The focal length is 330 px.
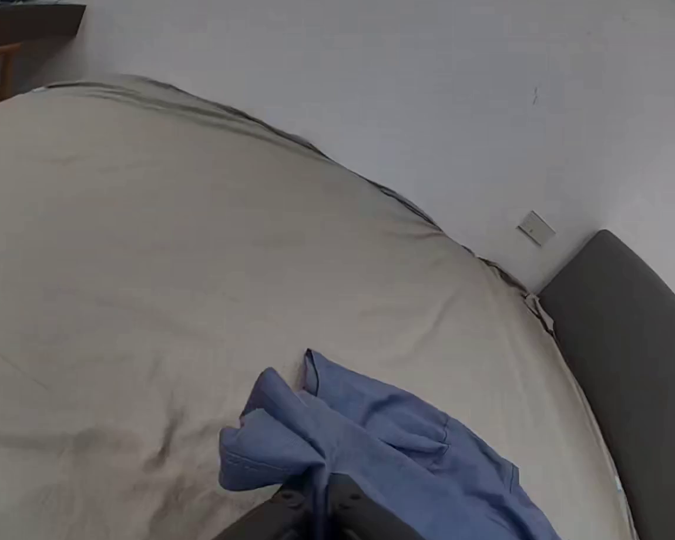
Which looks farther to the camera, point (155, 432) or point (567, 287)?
point (567, 287)

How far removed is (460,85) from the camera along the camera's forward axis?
3.354 ft

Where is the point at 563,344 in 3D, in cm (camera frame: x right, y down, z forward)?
(93.1, 25.8, 114.8)

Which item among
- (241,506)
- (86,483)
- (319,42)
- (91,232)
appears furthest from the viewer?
(319,42)

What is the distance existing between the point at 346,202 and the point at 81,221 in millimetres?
662

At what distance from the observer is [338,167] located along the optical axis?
1154mm

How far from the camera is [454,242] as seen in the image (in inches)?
49.92

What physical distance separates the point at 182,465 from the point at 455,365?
0.495m

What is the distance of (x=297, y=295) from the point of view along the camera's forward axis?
473mm

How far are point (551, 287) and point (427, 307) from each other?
1040 millimetres

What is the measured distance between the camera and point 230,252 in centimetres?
46.8

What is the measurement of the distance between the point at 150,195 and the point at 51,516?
462 millimetres

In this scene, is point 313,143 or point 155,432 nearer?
point 155,432

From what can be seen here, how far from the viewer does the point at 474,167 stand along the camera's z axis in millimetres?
1179

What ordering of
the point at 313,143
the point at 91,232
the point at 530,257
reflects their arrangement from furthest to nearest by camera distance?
the point at 530,257 → the point at 313,143 → the point at 91,232

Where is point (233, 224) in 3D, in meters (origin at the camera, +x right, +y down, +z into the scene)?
(-0.168, -0.079, 0.531)

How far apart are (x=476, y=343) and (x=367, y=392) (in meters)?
0.417

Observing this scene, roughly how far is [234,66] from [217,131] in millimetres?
379

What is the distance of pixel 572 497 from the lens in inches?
18.43

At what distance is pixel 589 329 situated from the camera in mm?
1061

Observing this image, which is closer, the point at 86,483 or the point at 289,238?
the point at 86,483

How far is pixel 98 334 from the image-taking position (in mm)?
262

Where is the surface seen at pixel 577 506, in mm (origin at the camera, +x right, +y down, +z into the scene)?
(525, 461, 459)
